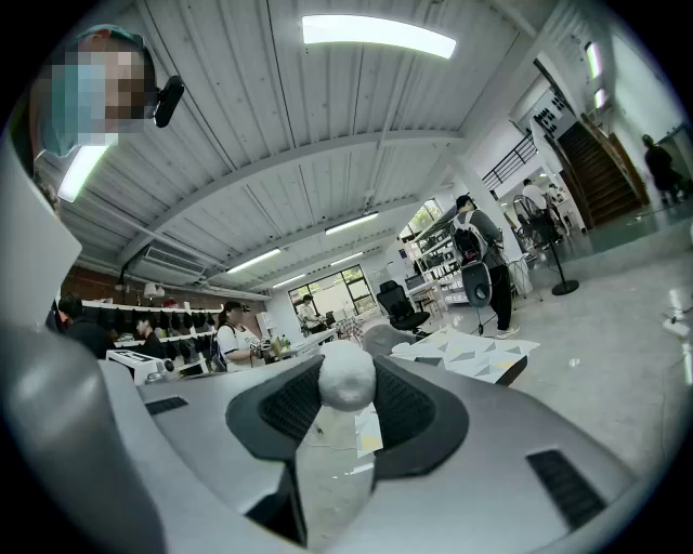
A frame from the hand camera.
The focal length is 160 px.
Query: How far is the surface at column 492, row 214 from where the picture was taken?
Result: 7.1 feet
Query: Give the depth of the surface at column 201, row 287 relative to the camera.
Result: 10.0 feet
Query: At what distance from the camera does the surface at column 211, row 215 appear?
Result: 6.4 feet
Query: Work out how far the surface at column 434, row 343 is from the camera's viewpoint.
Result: 2.8 feet
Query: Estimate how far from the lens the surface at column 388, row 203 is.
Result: 12.4 feet
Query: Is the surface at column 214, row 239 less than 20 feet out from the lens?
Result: Yes
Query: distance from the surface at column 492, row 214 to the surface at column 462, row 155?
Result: 3.9 feet
